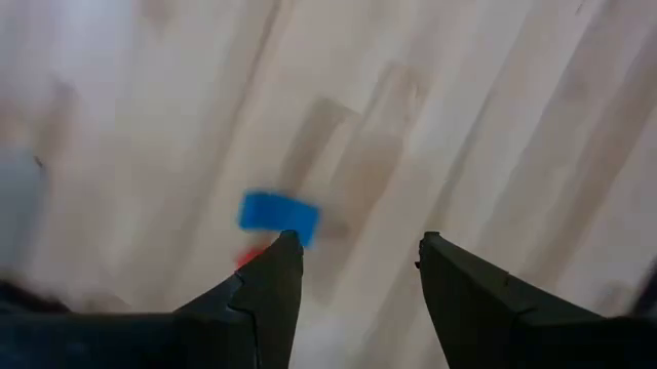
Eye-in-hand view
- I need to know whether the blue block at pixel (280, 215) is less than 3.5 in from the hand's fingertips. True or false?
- False
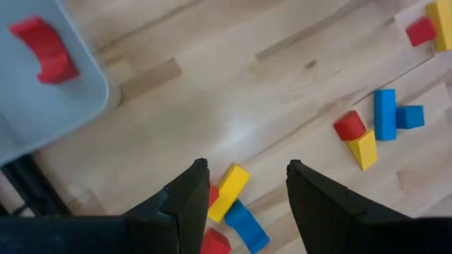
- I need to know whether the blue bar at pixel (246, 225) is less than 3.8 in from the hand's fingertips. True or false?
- False
